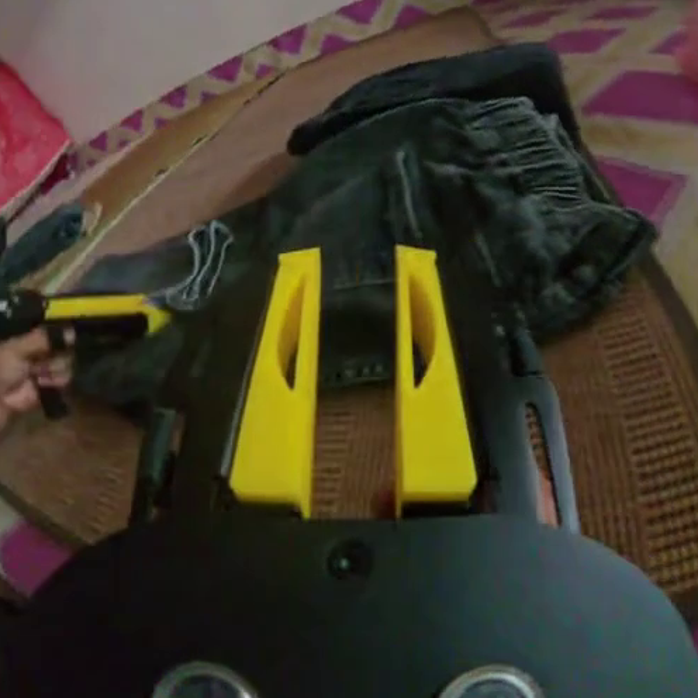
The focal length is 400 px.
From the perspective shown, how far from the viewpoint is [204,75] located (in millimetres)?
2051

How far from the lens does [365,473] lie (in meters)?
0.275

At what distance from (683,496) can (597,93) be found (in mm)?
612

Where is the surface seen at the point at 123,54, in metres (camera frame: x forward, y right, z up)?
(2.004, -1.636, 1.940)

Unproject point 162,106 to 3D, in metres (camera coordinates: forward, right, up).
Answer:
(2.275, -1.353, 1.629)

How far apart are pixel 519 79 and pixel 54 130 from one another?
3.788 metres

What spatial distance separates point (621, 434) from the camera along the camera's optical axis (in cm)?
20.8

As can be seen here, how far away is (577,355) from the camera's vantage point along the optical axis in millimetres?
250

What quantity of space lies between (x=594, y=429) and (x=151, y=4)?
2.983 meters

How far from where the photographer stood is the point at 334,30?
67.65 inches

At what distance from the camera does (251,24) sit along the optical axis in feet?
5.782

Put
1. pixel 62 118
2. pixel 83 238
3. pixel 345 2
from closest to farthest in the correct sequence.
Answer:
pixel 83 238
pixel 345 2
pixel 62 118

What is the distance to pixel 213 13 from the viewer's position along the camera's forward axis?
172.9cm

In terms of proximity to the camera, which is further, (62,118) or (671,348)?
(62,118)

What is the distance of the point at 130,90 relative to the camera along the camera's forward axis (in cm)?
222.5

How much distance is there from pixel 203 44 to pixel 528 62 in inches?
95.01

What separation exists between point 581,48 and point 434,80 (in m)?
0.495

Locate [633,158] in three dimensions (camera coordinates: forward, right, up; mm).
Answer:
(361, 341, 207)

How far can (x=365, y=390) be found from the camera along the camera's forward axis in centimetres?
31.8

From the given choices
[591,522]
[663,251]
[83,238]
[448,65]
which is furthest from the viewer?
[83,238]

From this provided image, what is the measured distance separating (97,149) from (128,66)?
2.920 ft

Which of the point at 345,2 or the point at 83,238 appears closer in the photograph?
the point at 83,238

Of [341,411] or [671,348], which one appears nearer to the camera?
[671,348]
